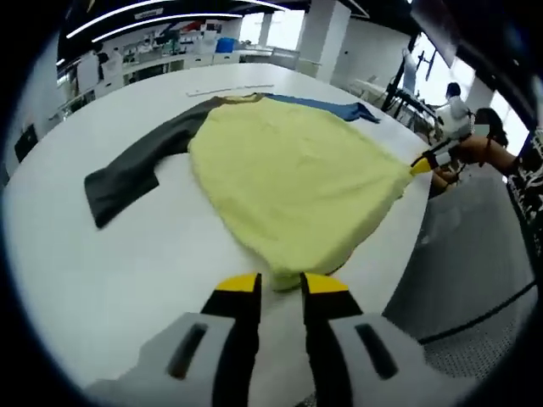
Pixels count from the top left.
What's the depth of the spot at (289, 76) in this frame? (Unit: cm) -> Maybe 72.4 cm.
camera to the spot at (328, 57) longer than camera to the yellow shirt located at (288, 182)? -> yes
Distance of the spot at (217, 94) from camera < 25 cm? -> no
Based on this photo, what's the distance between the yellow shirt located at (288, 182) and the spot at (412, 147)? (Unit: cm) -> About 50.6 cm apart.
